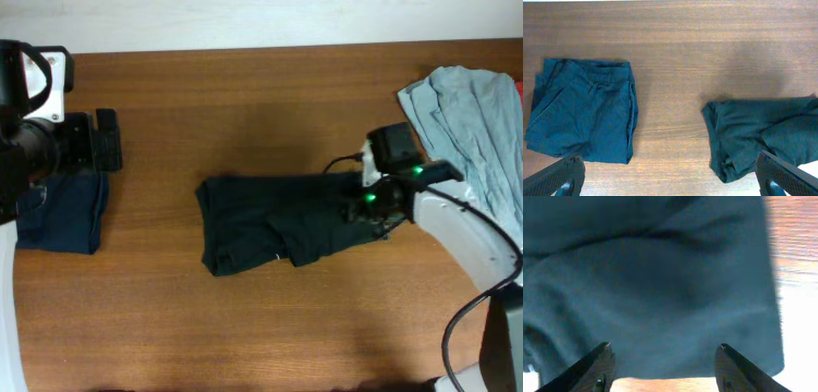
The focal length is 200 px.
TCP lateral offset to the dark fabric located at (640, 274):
1.7 cm left
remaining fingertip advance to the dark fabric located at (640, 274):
6.2 cm
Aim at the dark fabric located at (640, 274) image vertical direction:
Up
